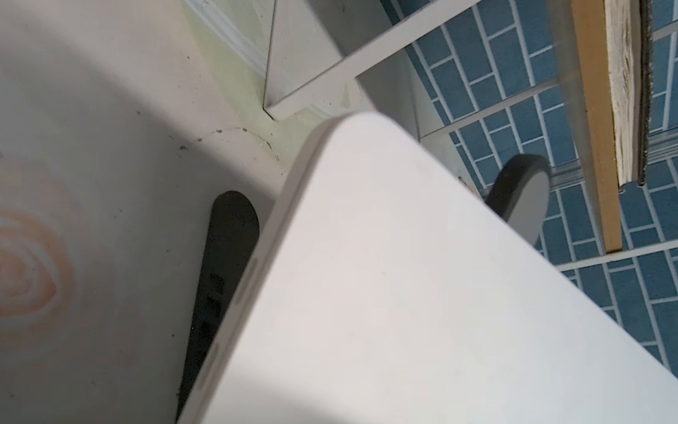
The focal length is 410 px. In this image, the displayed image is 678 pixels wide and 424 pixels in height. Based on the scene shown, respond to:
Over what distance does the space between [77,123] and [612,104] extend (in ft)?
0.953

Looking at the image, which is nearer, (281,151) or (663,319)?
(281,151)

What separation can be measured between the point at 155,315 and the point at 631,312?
79.5cm

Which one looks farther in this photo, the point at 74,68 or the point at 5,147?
the point at 74,68

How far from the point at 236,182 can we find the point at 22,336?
0.116 m

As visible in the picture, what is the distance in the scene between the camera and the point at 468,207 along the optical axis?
89 mm

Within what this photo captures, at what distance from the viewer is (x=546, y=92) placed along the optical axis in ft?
2.246

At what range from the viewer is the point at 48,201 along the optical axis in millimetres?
118

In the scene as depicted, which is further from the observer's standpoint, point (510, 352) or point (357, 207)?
point (510, 352)

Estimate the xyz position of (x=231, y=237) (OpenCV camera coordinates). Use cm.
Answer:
(-5.0, 1.1, 17.9)

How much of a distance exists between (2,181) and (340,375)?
4.39 inches

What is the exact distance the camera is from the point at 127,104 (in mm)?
154

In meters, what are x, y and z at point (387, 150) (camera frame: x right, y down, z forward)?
(0.008, -0.010, 0.075)

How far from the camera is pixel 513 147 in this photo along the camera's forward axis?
2.551 ft

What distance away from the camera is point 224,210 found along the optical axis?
182 mm

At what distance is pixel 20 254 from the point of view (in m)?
0.107

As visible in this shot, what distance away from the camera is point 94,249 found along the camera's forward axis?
0.415 feet

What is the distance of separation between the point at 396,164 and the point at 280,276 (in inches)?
1.13

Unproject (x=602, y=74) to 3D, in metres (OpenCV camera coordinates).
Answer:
(0.126, -0.061, 0.228)

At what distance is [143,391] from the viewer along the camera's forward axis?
127mm

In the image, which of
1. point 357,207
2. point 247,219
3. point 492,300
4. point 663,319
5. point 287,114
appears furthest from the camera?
point 663,319

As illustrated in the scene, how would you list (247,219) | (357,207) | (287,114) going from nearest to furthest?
(357,207)
(247,219)
(287,114)

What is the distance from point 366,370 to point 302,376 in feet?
0.045
